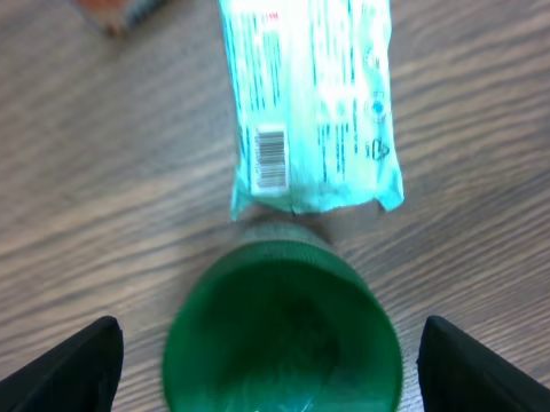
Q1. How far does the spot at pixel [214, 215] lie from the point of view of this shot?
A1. 0.180 meters

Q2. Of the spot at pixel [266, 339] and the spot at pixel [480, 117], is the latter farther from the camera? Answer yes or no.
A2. yes

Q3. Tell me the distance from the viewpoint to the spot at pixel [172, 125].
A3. 0.177 meters

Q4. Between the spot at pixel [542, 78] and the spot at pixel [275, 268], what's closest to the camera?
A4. the spot at pixel [275, 268]

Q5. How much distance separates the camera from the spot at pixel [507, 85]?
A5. 0.177 meters

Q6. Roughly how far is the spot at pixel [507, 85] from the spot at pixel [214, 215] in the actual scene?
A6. 0.151 meters

